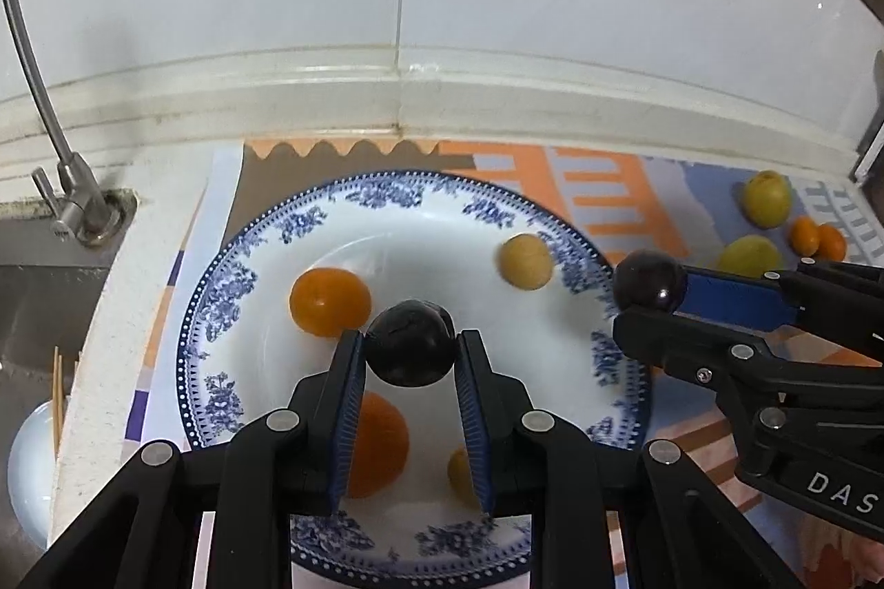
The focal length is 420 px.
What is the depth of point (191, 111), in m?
0.277
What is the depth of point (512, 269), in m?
0.206
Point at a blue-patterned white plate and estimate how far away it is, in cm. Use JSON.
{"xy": [387, 198], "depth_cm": 24.4}
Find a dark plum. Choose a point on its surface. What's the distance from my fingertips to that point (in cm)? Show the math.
Where the fingertips would meet: pixel (408, 345), depth: about 13.1 cm
Dark plum: pixel (409, 342), depth: about 11.0 cm
Ahead = object depth - fingertip depth = 11.0 - 13.1 = -2.1 cm
Right of the fingertips: about 0.0 cm
Down from the fingertips: about -0.6 cm
Distance = sqrt(ahead^2 + right^2 + down^2) = sqrt((-2.1)^2 + 0.0^2 + (-0.6)^2) = 2.2 cm
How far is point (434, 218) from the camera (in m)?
0.239
